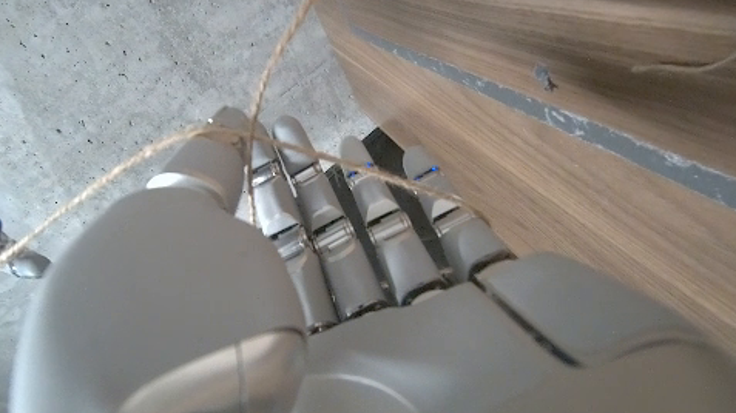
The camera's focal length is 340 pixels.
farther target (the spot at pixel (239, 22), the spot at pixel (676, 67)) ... The spot at pixel (239, 22)
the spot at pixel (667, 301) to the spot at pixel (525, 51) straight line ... 20.1 cm
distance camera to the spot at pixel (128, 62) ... 66.0 cm
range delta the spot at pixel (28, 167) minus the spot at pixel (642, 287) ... 36.2 cm
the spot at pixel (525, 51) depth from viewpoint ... 26.6 cm
